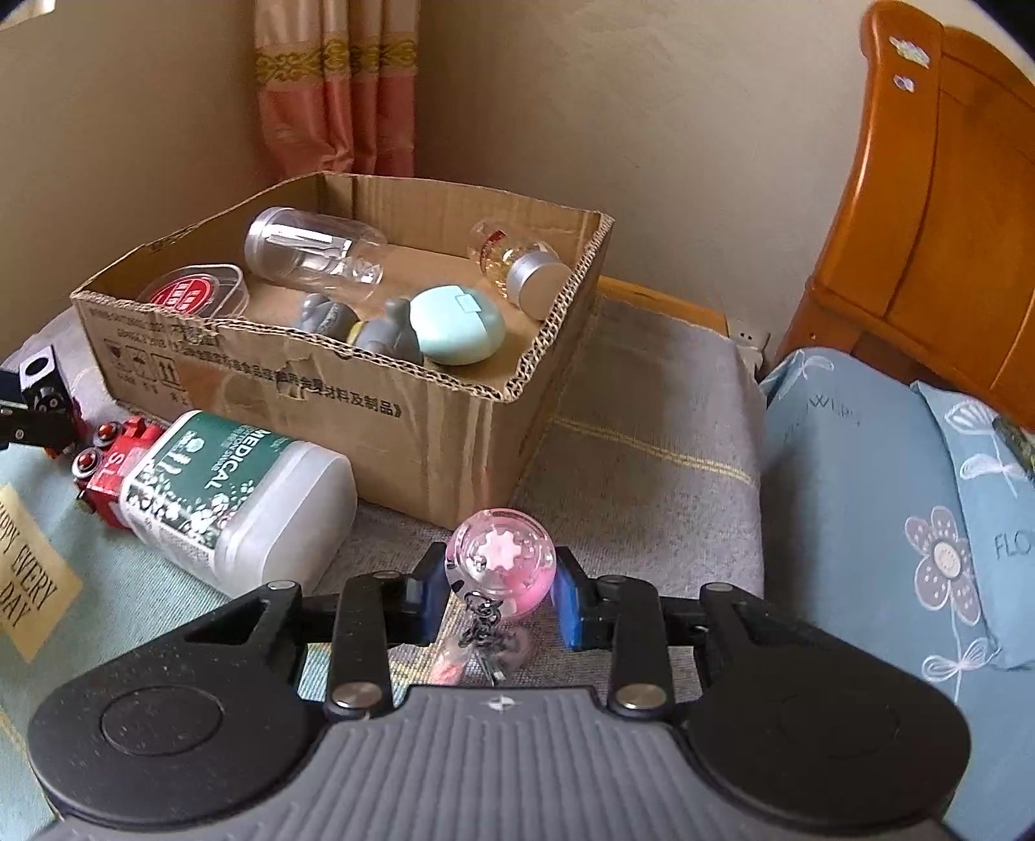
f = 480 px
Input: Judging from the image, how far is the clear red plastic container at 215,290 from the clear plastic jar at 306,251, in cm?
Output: about 8.2 centimeters
